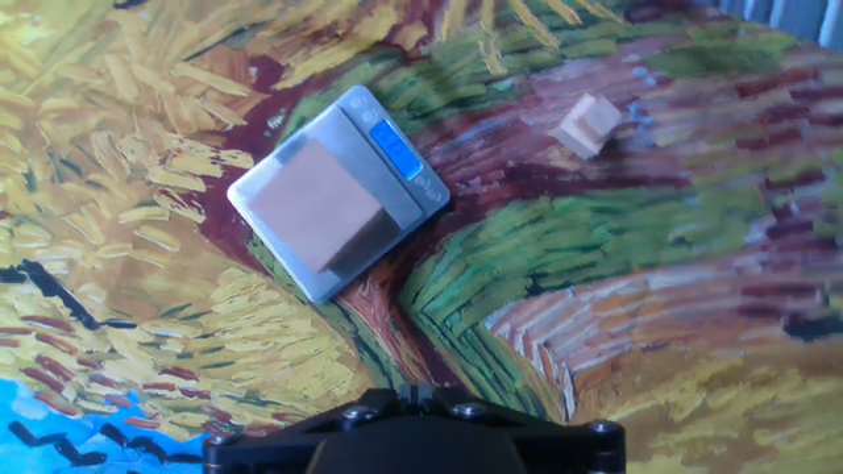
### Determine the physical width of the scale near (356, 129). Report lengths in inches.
4.9 inches.

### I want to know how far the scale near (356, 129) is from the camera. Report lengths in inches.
16.6 inches.

